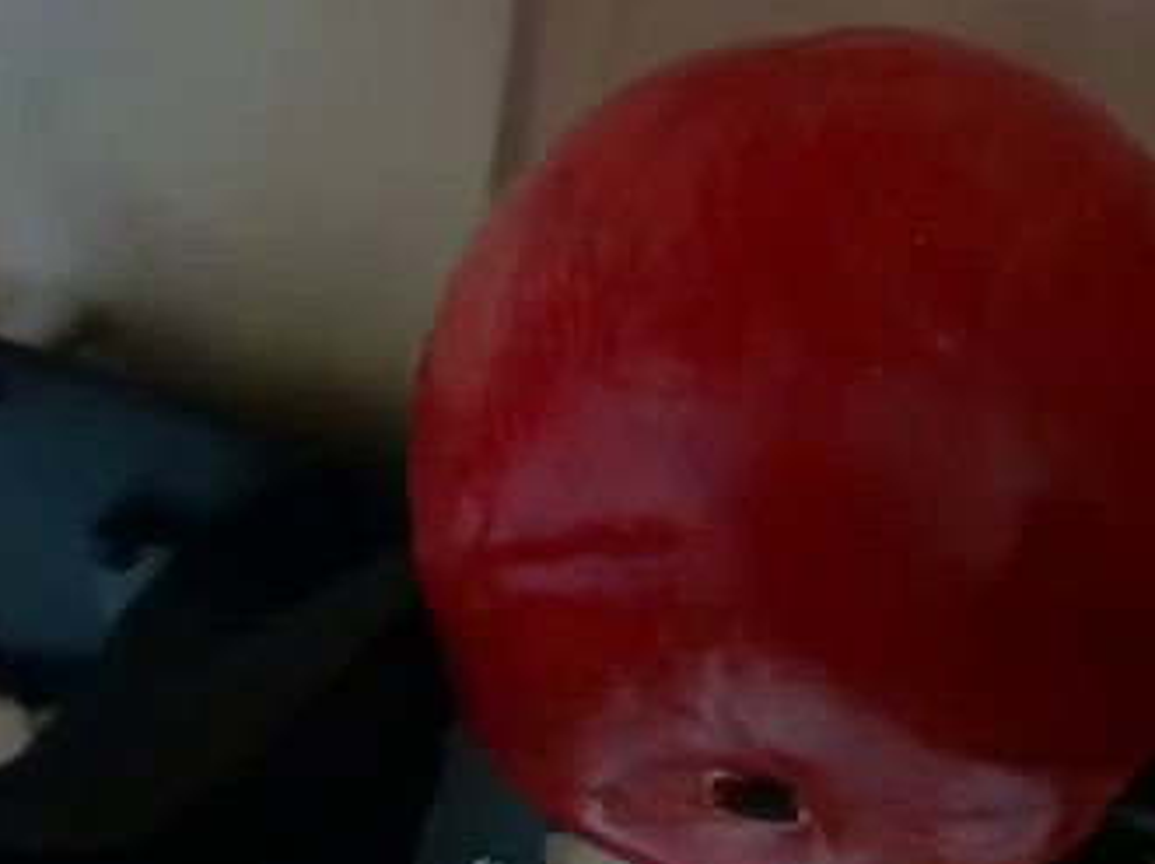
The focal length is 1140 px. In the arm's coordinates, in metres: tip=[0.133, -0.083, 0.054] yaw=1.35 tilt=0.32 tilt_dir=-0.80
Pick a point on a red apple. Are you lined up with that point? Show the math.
Red apple: pixel (817, 470)
Spot straight below the gripper: (828, 607)
Error right in the picture ≈ 0.000 m
Error up in the picture ≈ 0.031 m
Picture right, in the arm's axes = (cos(yaw), sin(yaw)) = (cos(1.35), sin(1.35)) = (0.219, 0.976)
Picture up, in the arm's axes = (-sin(yaw), cos(yaw)) = (-0.976, 0.219)
Move = error right × picture right + error up × picture up = 0.000 × (0.219, 0.976) + 0.031 × (-0.976, 0.219) = (-0.030, 0.007) m
Goal = tip + move = (0.133, -0.083) + (-0.030, 0.007) = (0.103, -0.076) m
Distance to move = √((-0.030)² + 0.007²) = 0.031 m
Lined up (within 0.02 m)? 0.031 ≥ 0.02, so no
